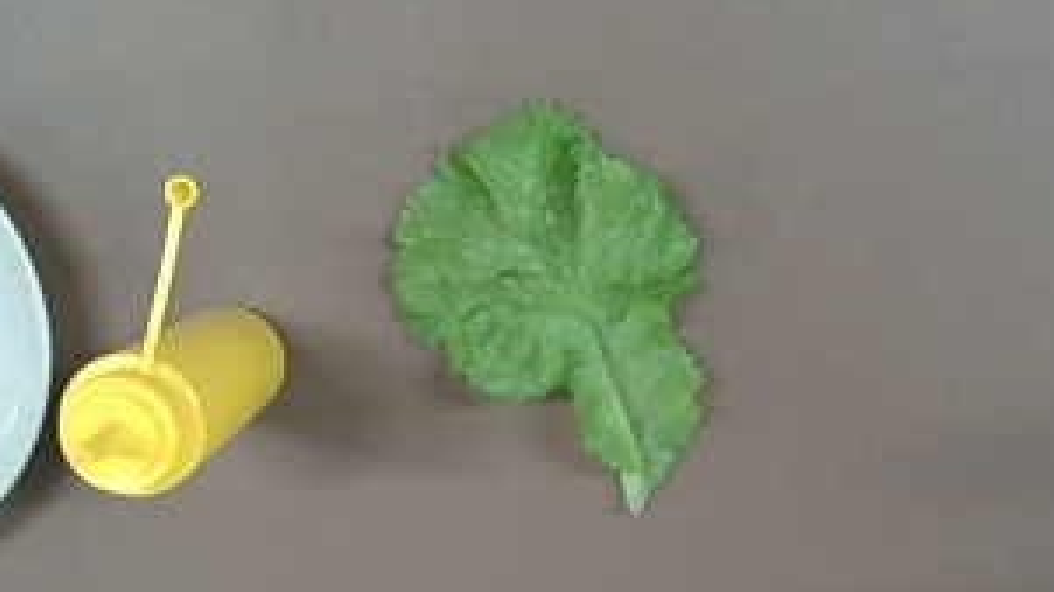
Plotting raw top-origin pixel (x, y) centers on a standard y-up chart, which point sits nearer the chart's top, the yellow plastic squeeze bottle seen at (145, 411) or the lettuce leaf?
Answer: The yellow plastic squeeze bottle
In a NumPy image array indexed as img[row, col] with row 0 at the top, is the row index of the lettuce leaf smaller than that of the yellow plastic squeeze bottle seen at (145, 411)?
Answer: Yes
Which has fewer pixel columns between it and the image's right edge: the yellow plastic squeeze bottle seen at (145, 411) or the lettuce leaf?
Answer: The lettuce leaf
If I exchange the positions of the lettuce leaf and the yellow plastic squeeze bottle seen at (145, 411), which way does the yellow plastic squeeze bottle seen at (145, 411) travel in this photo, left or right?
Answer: Right
